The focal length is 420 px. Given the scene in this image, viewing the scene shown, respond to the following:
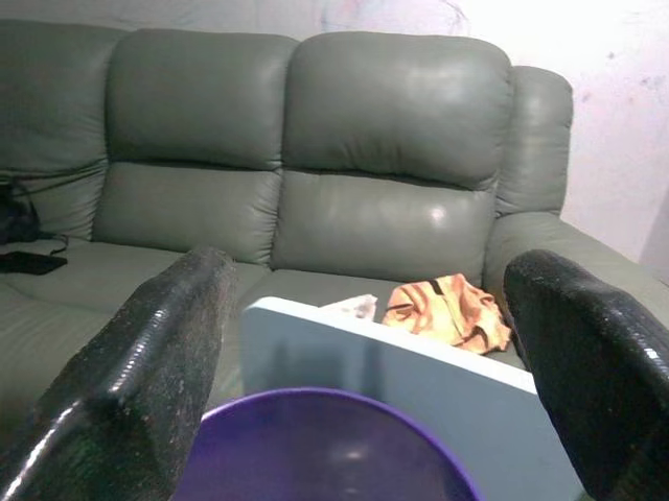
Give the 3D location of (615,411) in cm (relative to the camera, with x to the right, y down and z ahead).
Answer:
(4.3, 2.6, 6.4)

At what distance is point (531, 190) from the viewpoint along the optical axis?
956 mm

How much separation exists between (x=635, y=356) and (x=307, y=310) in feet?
1.328

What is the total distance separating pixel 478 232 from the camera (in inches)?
37.17

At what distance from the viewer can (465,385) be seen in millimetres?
396

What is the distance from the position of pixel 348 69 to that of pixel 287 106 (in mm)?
166

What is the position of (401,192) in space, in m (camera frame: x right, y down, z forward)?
(0.155, -0.119, 0.970)

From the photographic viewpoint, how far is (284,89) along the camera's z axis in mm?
1010

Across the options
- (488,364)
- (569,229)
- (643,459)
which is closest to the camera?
(643,459)

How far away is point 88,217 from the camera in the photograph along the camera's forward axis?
1105 mm

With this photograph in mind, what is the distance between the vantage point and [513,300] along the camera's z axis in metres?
0.098

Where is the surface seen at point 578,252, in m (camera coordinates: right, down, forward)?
(0.461, 0.014, 0.793)

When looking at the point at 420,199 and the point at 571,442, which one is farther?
the point at 420,199

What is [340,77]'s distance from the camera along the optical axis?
0.952 metres

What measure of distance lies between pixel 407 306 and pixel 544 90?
0.615 meters

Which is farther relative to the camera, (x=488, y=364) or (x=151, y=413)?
(x=488, y=364)

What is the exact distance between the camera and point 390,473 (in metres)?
0.405

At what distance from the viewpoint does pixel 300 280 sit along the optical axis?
3.048 feet

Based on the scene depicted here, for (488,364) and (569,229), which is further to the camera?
(569,229)

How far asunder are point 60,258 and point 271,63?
2.158ft

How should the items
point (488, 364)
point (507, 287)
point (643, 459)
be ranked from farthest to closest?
point (488, 364), point (507, 287), point (643, 459)

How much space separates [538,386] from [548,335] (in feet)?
0.044

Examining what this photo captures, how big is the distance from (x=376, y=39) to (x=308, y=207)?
42.8 cm
